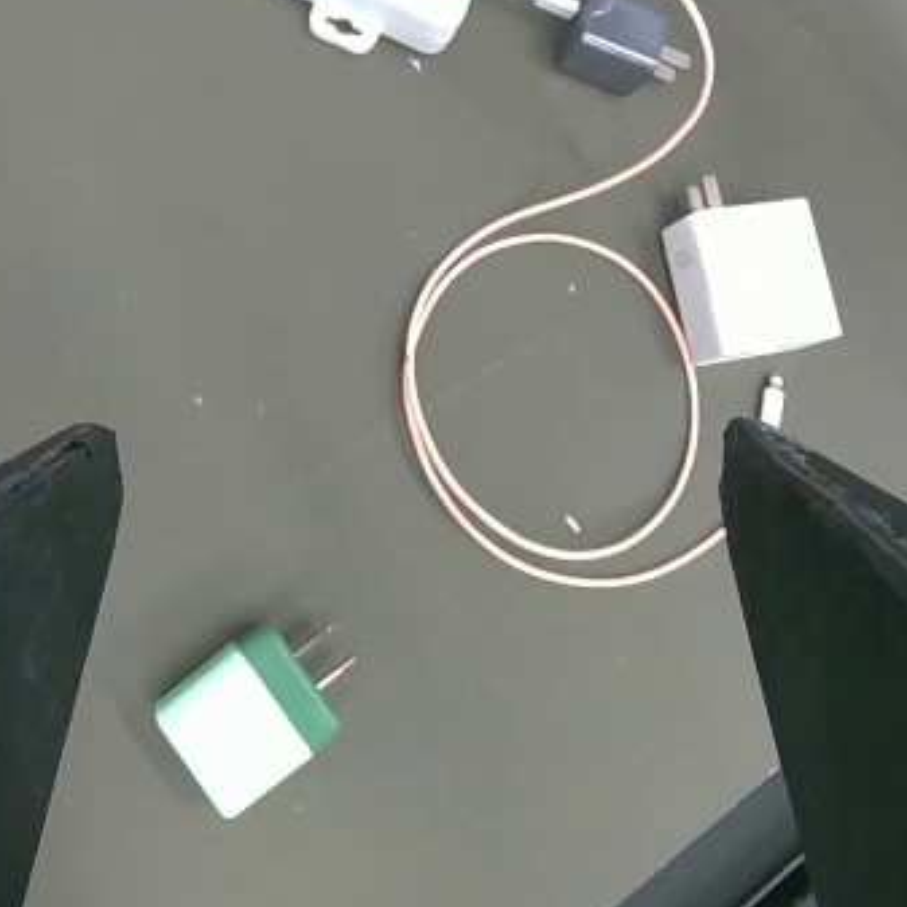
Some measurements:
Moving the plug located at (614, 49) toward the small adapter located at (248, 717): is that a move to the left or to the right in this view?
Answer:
Left
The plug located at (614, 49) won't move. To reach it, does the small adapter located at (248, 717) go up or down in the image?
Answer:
Up
